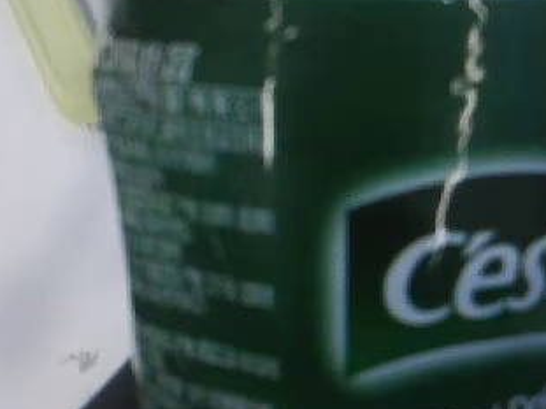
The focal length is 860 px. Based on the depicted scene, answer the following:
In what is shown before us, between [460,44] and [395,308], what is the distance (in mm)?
23

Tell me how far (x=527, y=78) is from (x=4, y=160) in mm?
183

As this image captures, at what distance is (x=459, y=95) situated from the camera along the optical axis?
67 millimetres

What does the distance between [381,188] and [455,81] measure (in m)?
0.010

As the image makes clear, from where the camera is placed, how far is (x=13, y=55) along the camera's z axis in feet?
0.743

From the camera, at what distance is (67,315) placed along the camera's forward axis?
231mm

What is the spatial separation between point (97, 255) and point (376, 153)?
170mm

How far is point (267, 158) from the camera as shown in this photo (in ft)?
0.232

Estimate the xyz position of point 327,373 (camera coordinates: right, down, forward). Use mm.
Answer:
(5, 15, 75)

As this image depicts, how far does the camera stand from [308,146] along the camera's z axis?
0.227ft

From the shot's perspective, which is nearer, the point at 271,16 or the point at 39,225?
the point at 271,16

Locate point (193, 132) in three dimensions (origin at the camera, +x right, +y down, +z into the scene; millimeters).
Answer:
(-7, -6, 74)

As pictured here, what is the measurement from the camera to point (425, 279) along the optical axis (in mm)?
72

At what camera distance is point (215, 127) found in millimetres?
72

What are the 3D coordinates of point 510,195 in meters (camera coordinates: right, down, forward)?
(0.020, -0.001, 0.071)

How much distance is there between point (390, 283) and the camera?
7.2 cm

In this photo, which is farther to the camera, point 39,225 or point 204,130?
point 39,225

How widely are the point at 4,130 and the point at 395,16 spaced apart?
18.0cm

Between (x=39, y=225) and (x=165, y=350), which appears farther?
(x=39, y=225)

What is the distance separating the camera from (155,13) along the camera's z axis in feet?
0.241

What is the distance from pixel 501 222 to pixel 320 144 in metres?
0.017
